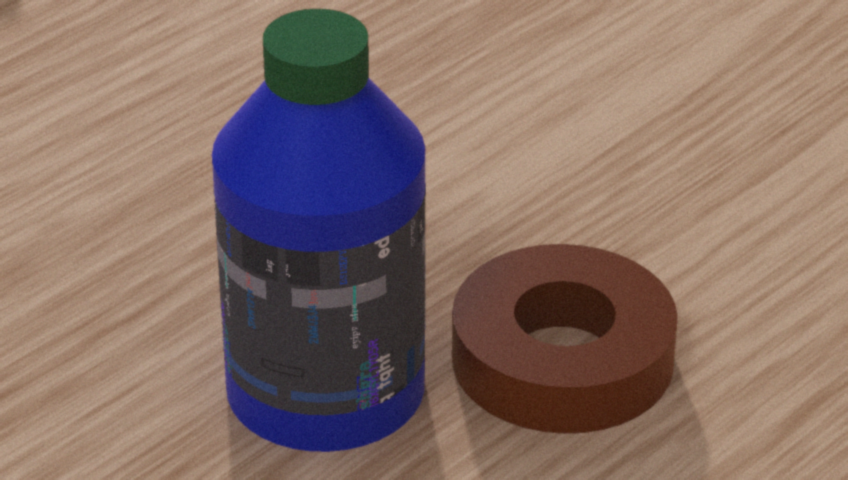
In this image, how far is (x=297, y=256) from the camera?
0.712 m

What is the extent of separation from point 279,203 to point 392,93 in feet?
0.700

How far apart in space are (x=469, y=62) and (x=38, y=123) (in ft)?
0.527

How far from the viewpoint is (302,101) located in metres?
0.698

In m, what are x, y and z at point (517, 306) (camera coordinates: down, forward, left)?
(0.021, 0.787, -0.030)

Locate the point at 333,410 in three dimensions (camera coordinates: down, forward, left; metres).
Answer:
(0.051, 0.747, 0.027)

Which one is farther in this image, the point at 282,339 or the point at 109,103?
the point at 109,103

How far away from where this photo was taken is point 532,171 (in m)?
0.872

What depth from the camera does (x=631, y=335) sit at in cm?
77.2

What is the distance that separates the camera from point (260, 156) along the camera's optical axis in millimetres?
706

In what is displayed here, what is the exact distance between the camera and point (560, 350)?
76.6cm

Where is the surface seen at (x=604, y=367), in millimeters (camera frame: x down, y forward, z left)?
(39, 760, -55)

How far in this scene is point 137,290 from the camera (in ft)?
2.687

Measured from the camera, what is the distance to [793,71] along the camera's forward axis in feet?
3.025

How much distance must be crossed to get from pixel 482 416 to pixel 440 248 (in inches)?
3.37

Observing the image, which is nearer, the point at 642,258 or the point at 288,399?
the point at 288,399

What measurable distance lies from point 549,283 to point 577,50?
0.540ft

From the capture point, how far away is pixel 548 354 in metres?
0.765

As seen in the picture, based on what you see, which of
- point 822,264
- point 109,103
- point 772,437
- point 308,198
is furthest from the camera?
point 109,103

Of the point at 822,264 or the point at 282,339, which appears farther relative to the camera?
the point at 822,264

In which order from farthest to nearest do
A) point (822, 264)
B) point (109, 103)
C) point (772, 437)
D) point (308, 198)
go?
point (109, 103) > point (822, 264) > point (772, 437) > point (308, 198)

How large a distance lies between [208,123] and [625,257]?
6.94 inches

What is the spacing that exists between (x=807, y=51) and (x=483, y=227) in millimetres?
165
